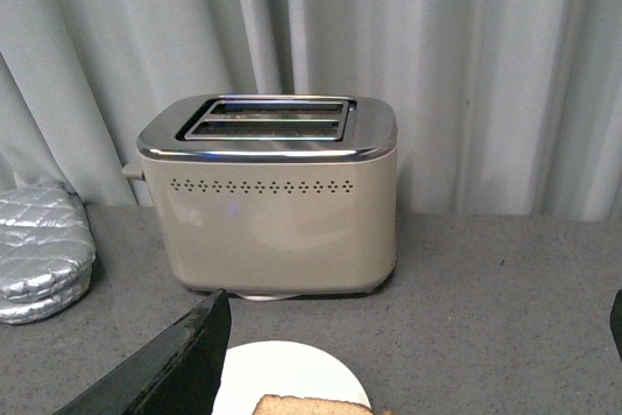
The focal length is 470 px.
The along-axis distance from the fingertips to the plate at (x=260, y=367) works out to 214 millimetres.
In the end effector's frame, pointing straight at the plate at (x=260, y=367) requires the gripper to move down.
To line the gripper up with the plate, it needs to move 113 millimetres left.
